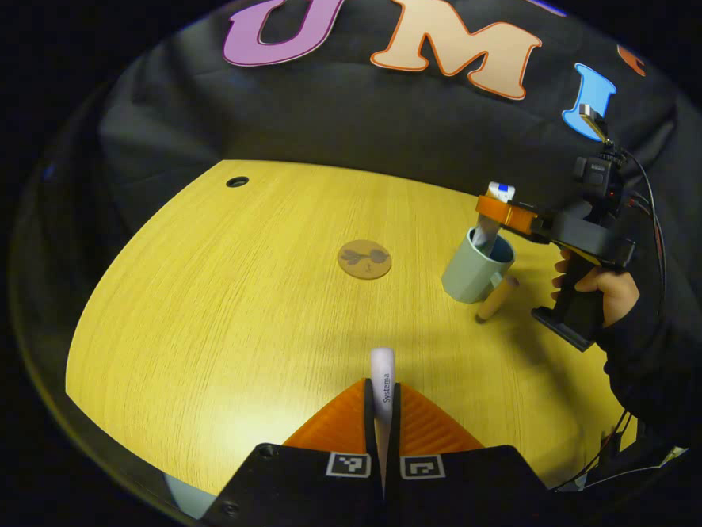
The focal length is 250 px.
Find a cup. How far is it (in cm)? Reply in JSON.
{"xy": [472, 275], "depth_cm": 33.5}
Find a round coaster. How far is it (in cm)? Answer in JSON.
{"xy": [364, 257], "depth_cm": 39.6}
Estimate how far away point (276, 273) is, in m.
0.338
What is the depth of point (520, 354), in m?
0.335
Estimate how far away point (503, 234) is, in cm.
56.0
